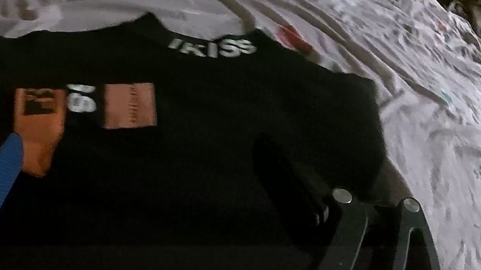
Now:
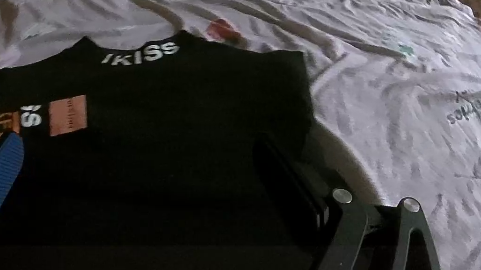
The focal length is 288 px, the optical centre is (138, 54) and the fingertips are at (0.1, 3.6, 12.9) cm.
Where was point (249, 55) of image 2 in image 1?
[323, 72]
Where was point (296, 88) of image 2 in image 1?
[366, 117]
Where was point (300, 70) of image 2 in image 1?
[370, 99]
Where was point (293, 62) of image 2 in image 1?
[363, 89]
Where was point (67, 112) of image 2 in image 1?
[129, 102]
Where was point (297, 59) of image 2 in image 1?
[367, 86]
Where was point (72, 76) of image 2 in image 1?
[132, 57]
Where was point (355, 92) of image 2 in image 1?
[410, 131]
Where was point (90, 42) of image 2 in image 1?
[156, 20]
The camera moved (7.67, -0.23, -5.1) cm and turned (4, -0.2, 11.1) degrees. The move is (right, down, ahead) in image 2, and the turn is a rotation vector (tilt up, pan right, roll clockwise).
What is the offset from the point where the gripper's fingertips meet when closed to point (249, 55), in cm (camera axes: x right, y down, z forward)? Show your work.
In image 1: (323, 72)
Lens distortion: too large to triangulate
Depth by eye ≈ 31.1 cm
Right of the camera ≈ 12.6 cm
Down from the camera ≈ 0.1 cm
From the fingertips = (right, down, depth) − fingertips = (12.6, 0.1, 31.1) − (0.1, 3.6, 12.9) = (12.5, -3.5, 18.2) cm
Between the fingers? no
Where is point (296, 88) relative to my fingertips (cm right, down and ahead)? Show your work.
In image 1: (366, 117)
Lens distortion: too large to triangulate
Depth by eye ≈ 25.0 cm
Right of the camera ≈ 15.5 cm
Down from the camera ≈ 3.3 cm
From the fingertips = (right, down, depth) − fingertips = (15.5, 3.3, 25.0) − (0.1, 3.6, 12.9) = (15.4, -0.3, 12.1) cm
Between the fingers? no
